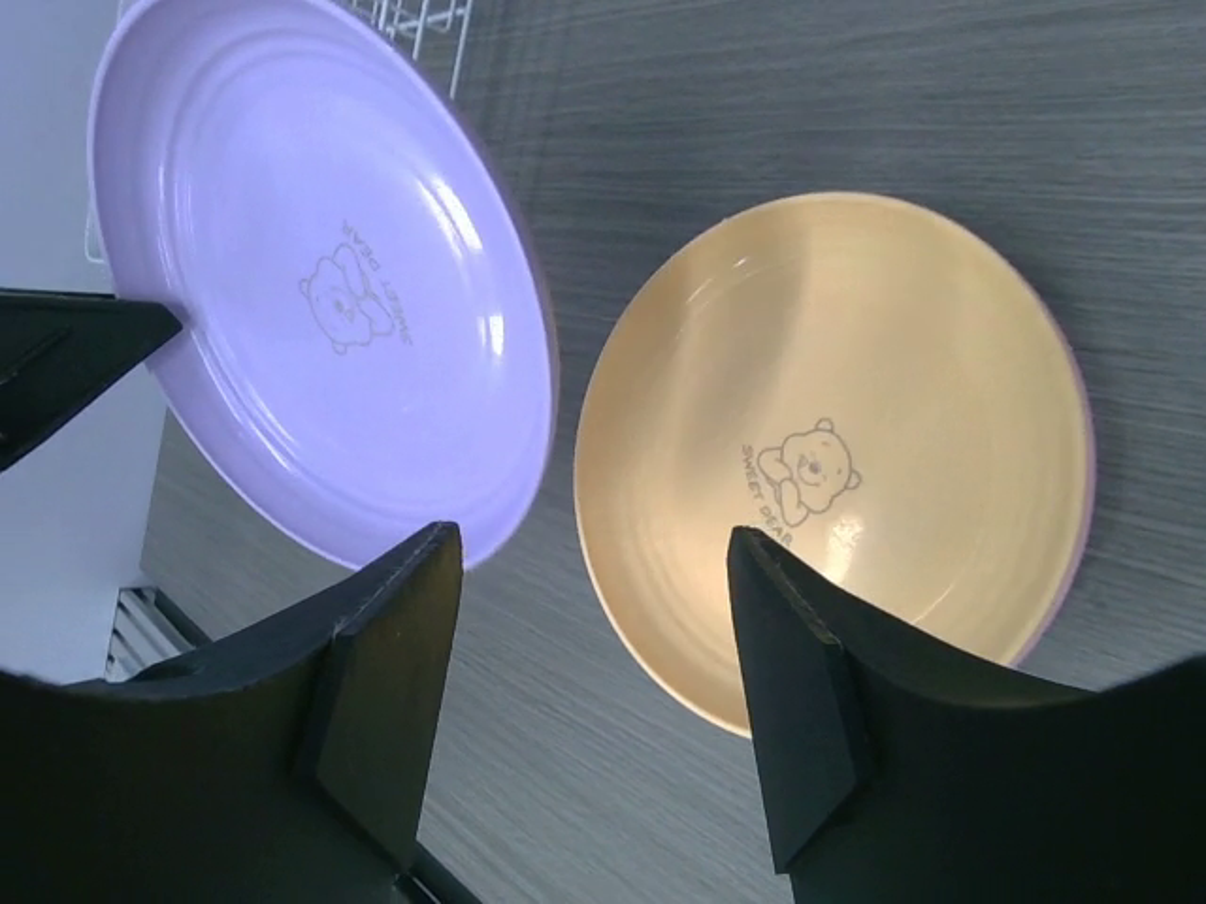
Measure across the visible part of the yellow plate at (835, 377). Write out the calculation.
Actual size: about 19.7 cm
Edge pixels: (576, 517), (1080, 381)
Size in the image = sqrt((1080 - 576)^2 + (517 - 381)^2) = 522 px
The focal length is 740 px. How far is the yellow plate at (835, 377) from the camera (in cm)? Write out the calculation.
Distance from the camera = focal length * actual size / size in the image = 740 * 19.7 / 522 = 27.9 cm
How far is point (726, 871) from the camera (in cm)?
31.6
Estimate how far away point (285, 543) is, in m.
0.56
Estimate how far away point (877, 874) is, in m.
0.07
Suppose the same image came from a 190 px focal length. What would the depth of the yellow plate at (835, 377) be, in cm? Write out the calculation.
Distance from the camera = focal length * actual size / size in the image = 190 * 19.7 / 522 = 7.2 cm
